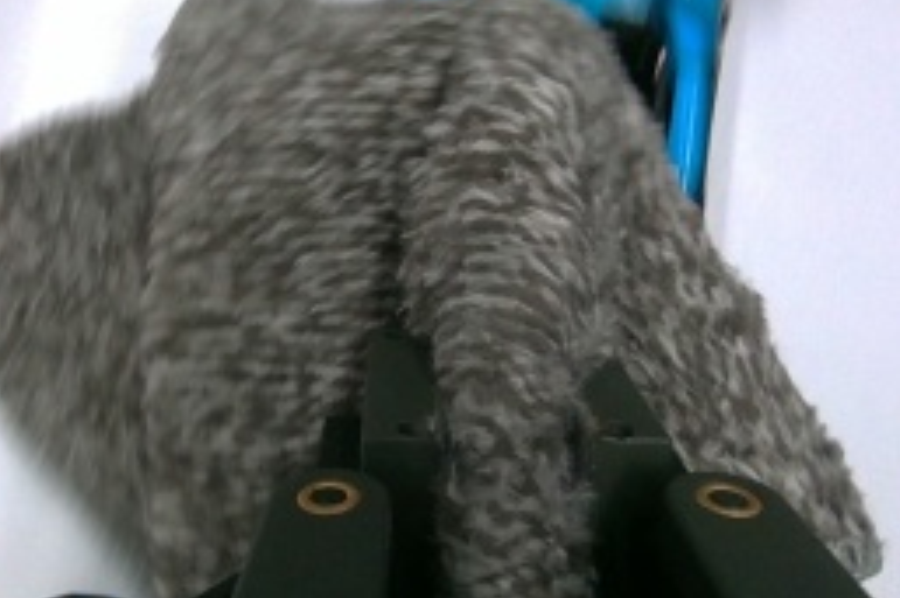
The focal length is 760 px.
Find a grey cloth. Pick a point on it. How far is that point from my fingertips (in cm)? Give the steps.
Where the fingertips would meet: pixel (478, 375), depth ≈ 11.4 cm
Grey cloth: pixel (372, 257), depth ≈ 11.0 cm
Forward = object depth − fingertip depth = 11.0 − 11.4 = -0.4 cm
Right of the fingertips ≈ -1.5 cm
Down from the fingertips ≈ -1.7 cm
Distance = √(forward² + right² + down²) = √((-0.4)² + (-1.5)² + (-1.7)²) = 2.3 cm
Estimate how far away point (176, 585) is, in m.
0.11
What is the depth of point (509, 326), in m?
0.09
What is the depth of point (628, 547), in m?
0.08
